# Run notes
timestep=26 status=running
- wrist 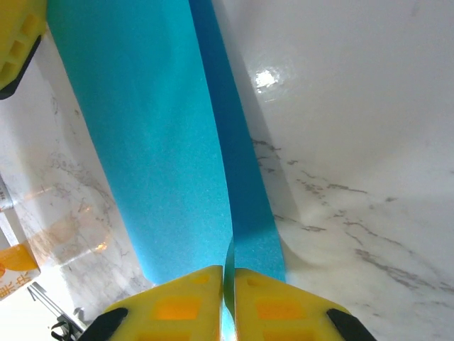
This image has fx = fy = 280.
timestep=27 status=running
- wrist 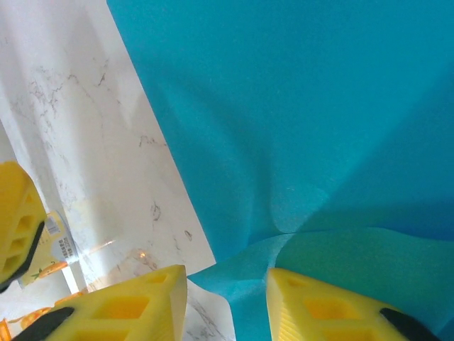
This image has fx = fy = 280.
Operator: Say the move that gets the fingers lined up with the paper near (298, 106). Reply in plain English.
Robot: 1.6 cm to the right and 5.8 cm up to line up with the paper near (298, 106).
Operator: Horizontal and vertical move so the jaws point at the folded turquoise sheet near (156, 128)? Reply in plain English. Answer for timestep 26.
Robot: 2.8 cm to the left and 4.2 cm up should do it.
